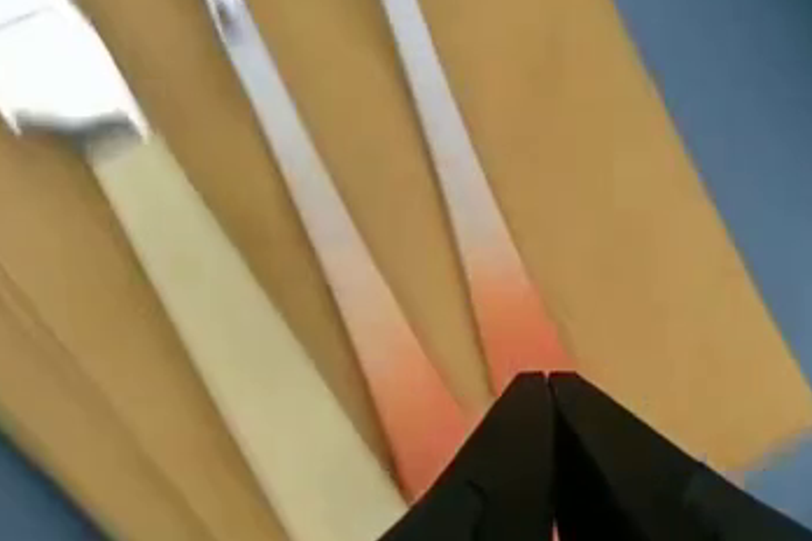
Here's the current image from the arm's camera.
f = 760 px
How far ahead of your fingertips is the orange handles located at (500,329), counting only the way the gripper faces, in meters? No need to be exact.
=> 0.03m
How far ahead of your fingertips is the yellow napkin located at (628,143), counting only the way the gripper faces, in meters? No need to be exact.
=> 0.05m
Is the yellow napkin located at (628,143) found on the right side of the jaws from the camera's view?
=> yes
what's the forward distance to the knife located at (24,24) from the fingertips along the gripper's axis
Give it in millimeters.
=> 15mm
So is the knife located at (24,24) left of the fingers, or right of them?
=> left
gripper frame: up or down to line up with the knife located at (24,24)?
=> up
